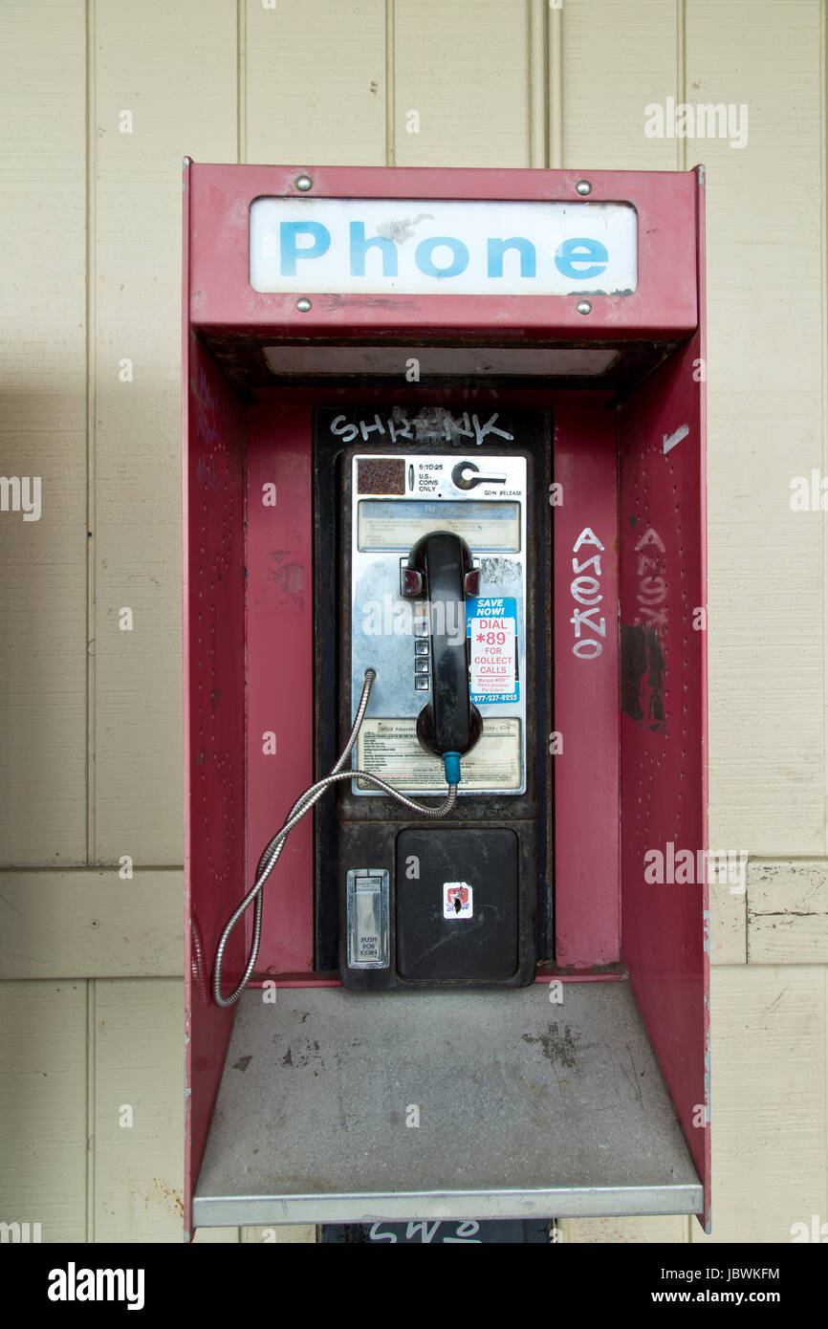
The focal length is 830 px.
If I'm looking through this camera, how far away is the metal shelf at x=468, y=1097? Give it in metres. It's 0.694 m away.
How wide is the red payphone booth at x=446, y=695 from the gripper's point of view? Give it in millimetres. Maybe 453 mm.
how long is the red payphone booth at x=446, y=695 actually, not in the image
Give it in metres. 0.921 m.
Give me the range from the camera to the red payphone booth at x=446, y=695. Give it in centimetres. It's about 70.5 cm away.
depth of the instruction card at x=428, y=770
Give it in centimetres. Estimated at 73.6 cm.
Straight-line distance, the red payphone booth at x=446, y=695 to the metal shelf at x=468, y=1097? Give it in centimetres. About 33.7 cm, straight-line.
